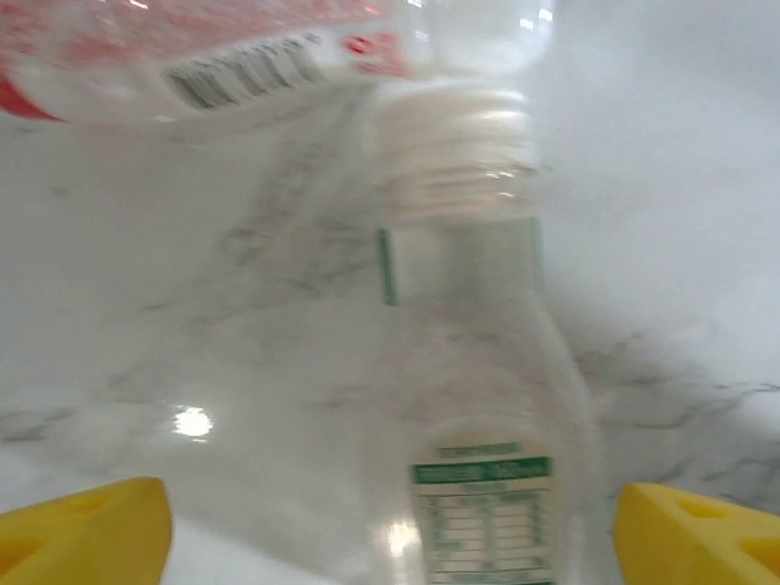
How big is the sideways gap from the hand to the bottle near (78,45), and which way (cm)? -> Around 7.0 cm left.
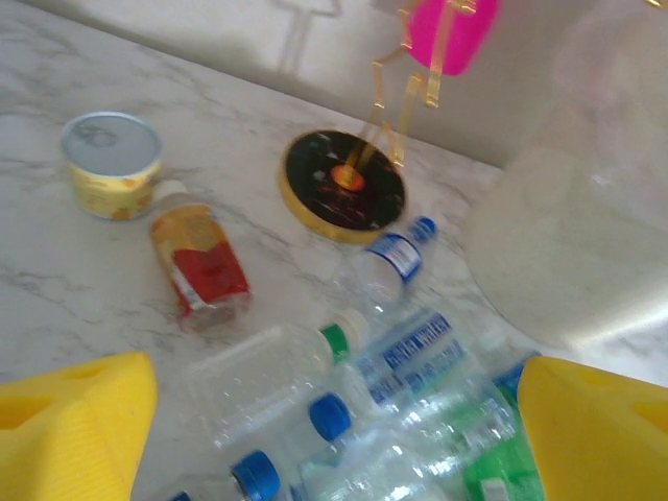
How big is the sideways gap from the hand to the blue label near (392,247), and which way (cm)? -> Around 5.1 cm right.
